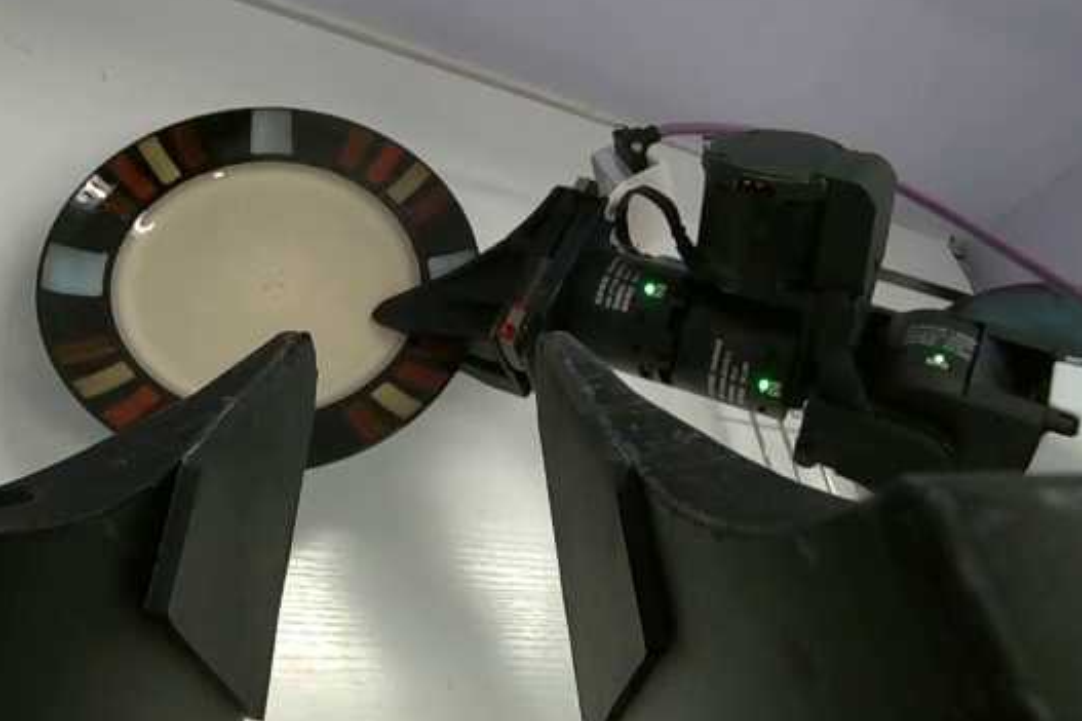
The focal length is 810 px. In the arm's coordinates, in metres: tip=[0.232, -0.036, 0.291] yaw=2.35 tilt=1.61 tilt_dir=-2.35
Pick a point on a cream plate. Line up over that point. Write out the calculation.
Cream plate: at (253, 278)
Where the gripper would land: (179, 695)
Gap right in the image ≈ -0.010 m (as if seen from straight overhead; perspective puts the point's pixel right of the landing spot)
Gap up in the image ≈ 0.192 m
Image right, in the arm's axes = (cos(yaw), sin(yaw)) = (cos(2.35), sin(2.35)) = (-0.703, 0.711)
Image up, in the arm's axes = (-sin(yaw), cos(yaw)) = (-0.711, -0.703)
Move = gap right × image right + gap up × image up = -0.010 × (-0.703, 0.711) + 0.192 × (-0.711, -0.703) = (-0.129, -0.142) m
New position = tip + move = (0.232, -0.036) + (-0.129, -0.142) = (0.103, -0.178) m
Distance to move = √((-0.129)² + (-0.142)²) = 0.192 m
Lined up to begin with (within 0.02 m)? 0.192 ≥ 0.02, so no
